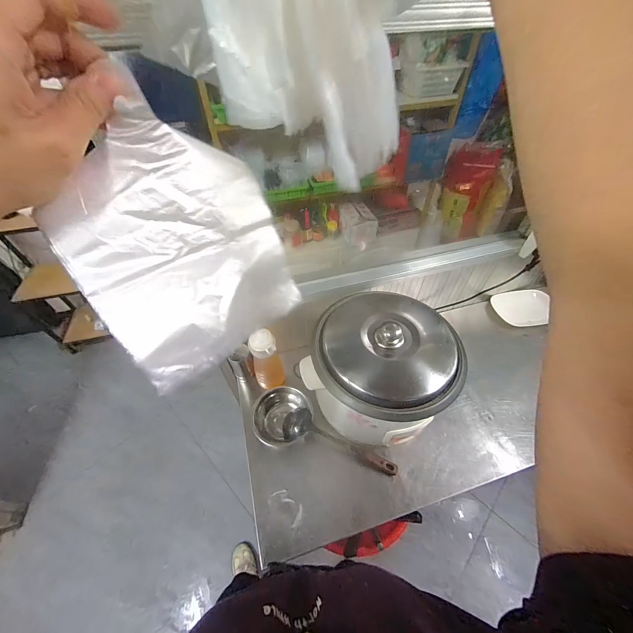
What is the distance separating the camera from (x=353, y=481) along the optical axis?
68.3 centimetres

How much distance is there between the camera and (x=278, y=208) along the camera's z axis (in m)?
1.581

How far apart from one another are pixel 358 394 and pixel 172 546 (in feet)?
4.378

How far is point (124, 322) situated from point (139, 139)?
12.1 cm

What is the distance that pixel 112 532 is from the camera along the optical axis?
4.135 feet

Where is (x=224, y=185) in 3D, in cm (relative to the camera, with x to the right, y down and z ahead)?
(-7.4, -10.6, 22.5)

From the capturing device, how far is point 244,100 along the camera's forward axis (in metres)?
0.205

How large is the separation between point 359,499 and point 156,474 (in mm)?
1229

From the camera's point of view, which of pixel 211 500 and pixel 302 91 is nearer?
pixel 302 91

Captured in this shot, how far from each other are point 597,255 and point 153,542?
175.1 cm

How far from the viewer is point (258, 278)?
0.254 metres

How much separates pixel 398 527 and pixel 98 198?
0.904 m

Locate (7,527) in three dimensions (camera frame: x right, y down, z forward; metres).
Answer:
(-1.331, 0.909, 1.202)

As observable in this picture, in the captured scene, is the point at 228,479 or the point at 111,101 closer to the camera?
the point at 111,101

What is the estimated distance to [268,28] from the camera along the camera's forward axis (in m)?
0.167

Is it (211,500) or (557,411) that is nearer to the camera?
(557,411)

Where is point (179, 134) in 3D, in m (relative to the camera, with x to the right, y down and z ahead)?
(-0.097, -0.128, 0.197)

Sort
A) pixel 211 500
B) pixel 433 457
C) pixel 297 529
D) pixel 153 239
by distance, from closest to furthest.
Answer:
pixel 153 239
pixel 297 529
pixel 433 457
pixel 211 500

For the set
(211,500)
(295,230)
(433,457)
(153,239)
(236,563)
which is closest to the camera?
(153,239)

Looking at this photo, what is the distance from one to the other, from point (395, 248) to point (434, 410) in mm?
1459

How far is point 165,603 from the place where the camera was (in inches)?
43.43

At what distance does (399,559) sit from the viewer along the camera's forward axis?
700 mm

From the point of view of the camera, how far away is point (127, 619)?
3.526 feet
